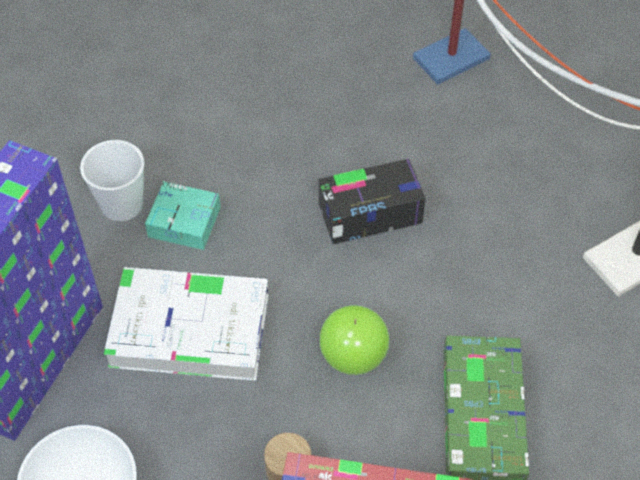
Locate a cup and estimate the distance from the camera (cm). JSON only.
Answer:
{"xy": [113, 173], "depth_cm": 148.7}

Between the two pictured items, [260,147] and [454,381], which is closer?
[454,381]

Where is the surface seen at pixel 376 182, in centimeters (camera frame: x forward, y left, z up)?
(144.6, -7.2, 7.3)

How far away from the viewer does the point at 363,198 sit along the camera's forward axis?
1.432 metres

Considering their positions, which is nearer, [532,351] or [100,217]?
[532,351]

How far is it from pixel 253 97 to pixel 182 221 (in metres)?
0.251

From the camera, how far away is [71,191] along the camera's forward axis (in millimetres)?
1509

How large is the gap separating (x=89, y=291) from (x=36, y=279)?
0.143 meters

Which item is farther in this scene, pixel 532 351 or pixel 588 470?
pixel 532 351

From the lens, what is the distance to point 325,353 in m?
1.323

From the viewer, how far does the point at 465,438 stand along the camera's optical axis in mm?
1270

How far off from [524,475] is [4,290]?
0.592m

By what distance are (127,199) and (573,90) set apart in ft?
2.119

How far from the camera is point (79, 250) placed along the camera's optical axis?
128.8cm

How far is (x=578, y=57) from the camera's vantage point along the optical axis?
1643 mm

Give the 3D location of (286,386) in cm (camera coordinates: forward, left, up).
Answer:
(134.8, 4.0, -17.4)

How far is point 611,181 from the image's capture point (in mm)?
1518

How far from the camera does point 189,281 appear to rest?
1391mm
